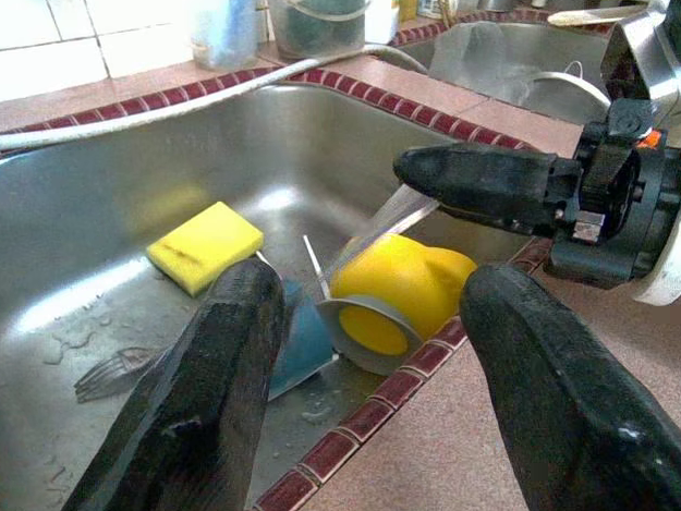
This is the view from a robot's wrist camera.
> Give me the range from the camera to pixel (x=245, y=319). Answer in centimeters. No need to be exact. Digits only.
8
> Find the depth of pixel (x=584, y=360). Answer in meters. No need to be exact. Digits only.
0.07
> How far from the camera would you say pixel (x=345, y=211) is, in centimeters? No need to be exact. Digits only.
49
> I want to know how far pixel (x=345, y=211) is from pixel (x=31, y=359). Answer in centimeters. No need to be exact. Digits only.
31
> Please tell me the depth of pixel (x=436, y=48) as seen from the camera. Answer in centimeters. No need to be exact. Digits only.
57
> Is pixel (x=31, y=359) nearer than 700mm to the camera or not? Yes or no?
yes
